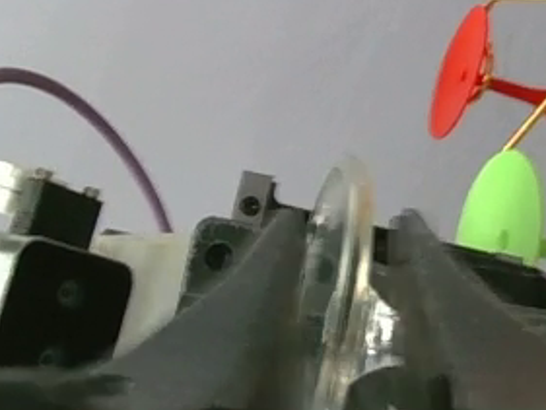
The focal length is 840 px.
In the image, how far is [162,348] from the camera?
9.1 centimetres

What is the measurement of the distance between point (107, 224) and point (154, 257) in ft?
2.080

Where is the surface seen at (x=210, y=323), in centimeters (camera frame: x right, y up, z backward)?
(-0.7, -1.4, -10.1)

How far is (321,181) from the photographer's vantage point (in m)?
0.900

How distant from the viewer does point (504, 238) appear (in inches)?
13.51

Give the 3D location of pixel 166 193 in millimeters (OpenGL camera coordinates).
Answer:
(-107, 14, -884)

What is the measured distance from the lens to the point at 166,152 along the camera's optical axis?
88.5 centimetres

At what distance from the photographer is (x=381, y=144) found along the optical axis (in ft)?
3.004

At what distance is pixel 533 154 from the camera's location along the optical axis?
36.64 inches

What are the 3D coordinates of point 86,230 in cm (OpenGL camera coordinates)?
(-5.2, -0.7, -24.7)

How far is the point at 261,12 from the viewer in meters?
0.901

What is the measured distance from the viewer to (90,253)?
243 mm

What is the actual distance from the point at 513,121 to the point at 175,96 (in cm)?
37.9

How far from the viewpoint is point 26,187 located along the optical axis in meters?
0.241
